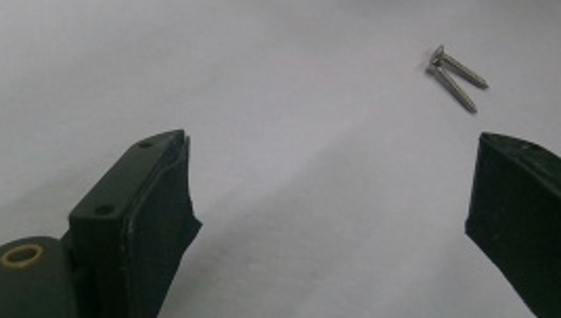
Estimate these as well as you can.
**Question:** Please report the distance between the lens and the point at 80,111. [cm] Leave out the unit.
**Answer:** 13.4

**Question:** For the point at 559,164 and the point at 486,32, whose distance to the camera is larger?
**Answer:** point at 486,32

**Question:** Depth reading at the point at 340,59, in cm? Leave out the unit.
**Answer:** 16.4

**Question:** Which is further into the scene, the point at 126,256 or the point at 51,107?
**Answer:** point at 51,107

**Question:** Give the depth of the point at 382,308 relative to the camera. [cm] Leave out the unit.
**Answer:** 12.5

